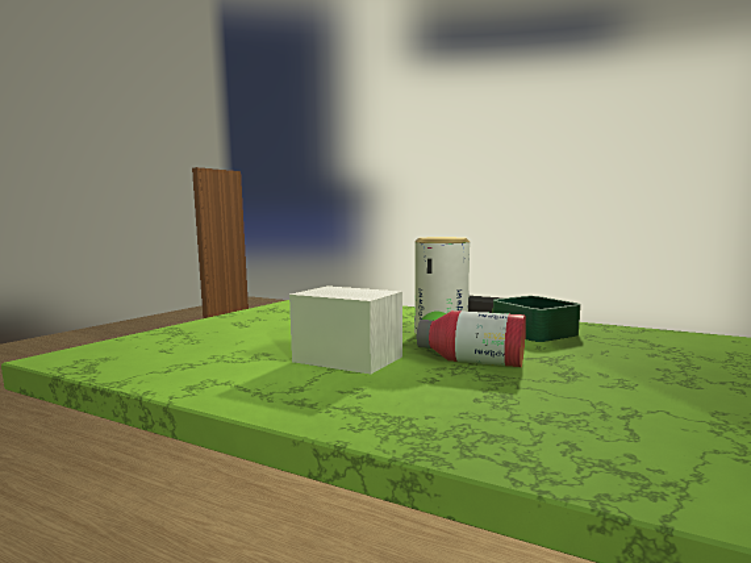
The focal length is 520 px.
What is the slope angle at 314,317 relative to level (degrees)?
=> About 90 deg.
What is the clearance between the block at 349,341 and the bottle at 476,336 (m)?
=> About 0.019m.
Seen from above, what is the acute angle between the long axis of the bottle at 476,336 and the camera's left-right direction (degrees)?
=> About 21 deg.
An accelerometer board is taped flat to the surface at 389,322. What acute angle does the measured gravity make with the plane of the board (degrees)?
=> About 0 deg.
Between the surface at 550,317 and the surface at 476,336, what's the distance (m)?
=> About 0.158m.
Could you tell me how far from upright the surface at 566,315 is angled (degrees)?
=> About 1 deg.
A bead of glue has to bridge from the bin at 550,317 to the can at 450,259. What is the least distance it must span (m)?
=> About 0.046m.
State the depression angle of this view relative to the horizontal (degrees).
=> About 7 deg.
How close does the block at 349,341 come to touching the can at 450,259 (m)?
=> About 0.074m.
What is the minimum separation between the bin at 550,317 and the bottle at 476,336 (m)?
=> About 0.085m.
